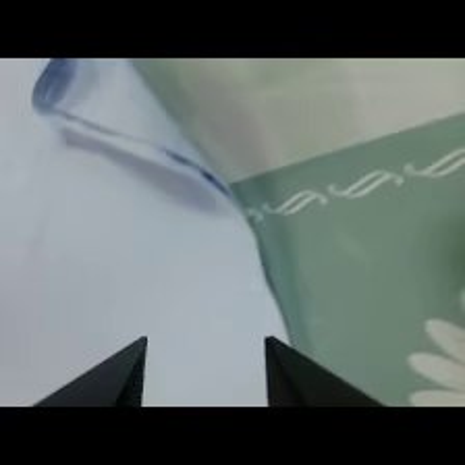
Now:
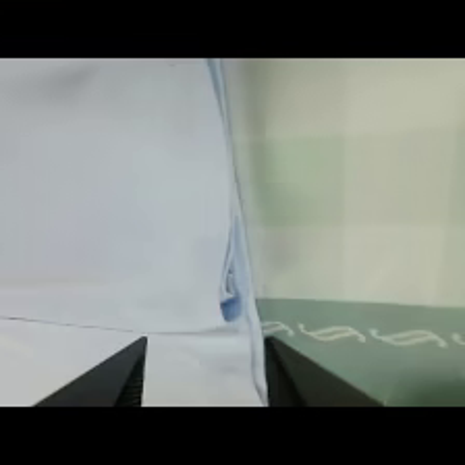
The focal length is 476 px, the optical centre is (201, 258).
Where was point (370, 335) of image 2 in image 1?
[407, 173]
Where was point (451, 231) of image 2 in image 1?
out of view
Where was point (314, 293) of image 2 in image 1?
[339, 139]
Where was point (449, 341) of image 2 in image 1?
out of view
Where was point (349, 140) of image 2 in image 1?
out of view
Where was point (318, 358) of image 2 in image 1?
[358, 224]
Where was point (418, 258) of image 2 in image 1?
out of view
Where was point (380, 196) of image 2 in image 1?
out of view
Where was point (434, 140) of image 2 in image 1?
out of view
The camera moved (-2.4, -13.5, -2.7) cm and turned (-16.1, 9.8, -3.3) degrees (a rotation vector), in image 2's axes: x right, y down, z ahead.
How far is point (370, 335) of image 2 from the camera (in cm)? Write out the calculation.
Same point in image 1: (407, 173)
Lens distortion: small
Without the rotation = (407, 173) rotated by (16.1, -9.8, 3.3) degrees = (338, 44)
Disparity in y = 44 - 335 = -291 px
Pixels from centre = 44 - 258 = -214 px
Depth = (focal length * move down - pixels from centre * move ahead) / disparity = (476 * (-13.5) - (-214) * (-2.7)) / (-291) = (-6426 - 577.8) / (-291) = -7003.8 / (-291) = 24.1 cm
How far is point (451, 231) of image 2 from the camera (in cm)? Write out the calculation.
Same point in image 1: out of view, so can't triangulate
Estimated depth ~ 19.9 cm
